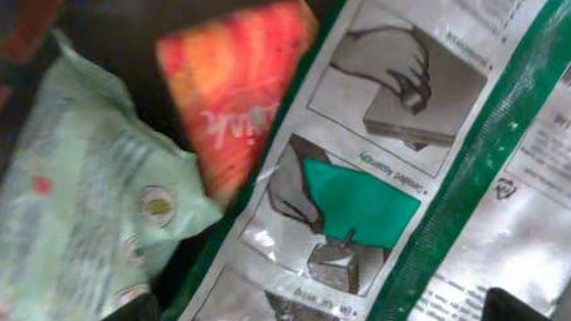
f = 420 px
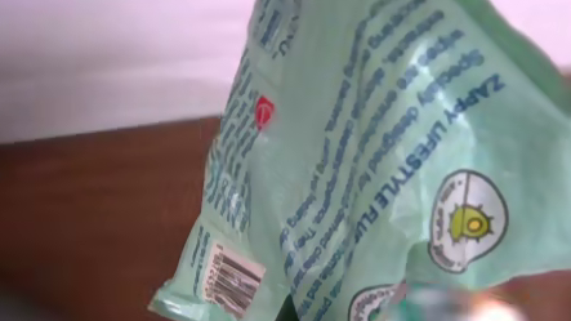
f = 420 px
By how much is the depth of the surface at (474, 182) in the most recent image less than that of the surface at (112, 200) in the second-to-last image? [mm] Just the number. 65
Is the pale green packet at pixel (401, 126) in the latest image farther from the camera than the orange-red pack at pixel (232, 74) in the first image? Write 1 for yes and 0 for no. 0
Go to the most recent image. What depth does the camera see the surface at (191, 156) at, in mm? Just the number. 586
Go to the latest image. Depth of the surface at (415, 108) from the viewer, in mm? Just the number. 62
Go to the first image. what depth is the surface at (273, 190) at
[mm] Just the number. 136
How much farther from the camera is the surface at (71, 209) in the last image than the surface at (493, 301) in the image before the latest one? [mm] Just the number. 480
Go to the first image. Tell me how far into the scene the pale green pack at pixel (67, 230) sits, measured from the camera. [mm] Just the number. 131
